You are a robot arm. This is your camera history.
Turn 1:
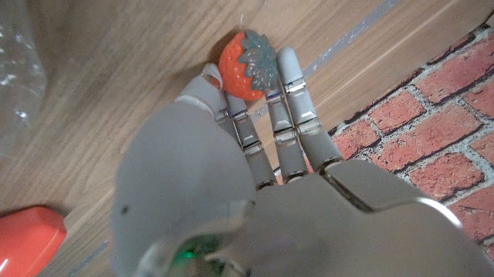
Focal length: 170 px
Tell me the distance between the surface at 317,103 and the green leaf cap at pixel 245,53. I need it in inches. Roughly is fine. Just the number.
8
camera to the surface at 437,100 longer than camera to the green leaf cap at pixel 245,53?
yes
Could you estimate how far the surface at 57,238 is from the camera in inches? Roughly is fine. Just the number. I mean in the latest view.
6
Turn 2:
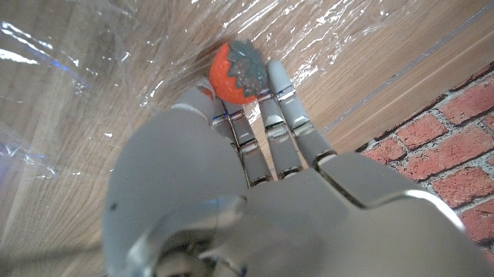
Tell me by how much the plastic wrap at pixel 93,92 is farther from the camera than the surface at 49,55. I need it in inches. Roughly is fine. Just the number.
1
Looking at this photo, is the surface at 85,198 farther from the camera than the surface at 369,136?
no
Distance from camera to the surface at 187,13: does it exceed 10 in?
no
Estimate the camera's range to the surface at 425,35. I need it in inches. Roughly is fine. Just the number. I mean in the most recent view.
9
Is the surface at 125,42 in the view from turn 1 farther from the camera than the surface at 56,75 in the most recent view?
no
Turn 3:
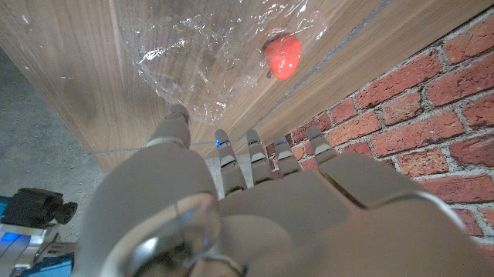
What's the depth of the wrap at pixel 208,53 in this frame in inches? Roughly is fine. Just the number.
11
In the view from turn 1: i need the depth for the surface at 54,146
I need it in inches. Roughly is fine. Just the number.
5
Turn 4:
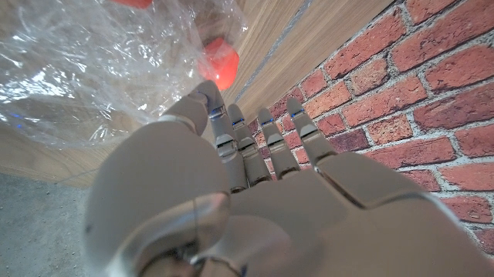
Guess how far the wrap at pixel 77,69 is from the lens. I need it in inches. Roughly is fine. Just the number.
7
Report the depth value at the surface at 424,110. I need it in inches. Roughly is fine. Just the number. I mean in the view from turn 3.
17
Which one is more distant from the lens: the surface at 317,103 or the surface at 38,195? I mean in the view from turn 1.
surface at 317,103
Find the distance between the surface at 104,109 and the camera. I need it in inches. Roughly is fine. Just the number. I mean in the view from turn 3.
13
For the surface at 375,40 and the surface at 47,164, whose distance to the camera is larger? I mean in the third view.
surface at 47,164
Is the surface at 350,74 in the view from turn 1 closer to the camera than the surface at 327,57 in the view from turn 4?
yes
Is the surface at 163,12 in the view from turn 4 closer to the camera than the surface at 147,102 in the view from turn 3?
yes
